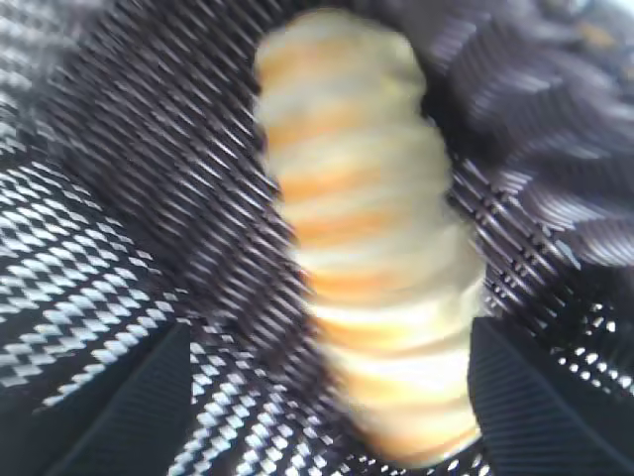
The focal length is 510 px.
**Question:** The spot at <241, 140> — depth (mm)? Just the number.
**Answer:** 213

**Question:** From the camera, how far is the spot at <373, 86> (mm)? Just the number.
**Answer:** 195

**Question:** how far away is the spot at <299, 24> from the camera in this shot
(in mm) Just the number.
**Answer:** 196

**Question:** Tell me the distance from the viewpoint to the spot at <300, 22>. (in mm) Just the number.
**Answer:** 197

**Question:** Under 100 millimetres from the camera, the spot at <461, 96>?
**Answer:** no

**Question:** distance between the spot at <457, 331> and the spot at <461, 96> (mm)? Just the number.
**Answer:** 94

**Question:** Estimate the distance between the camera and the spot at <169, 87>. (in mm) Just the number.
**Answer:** 214

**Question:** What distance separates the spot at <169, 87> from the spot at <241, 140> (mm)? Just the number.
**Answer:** 37

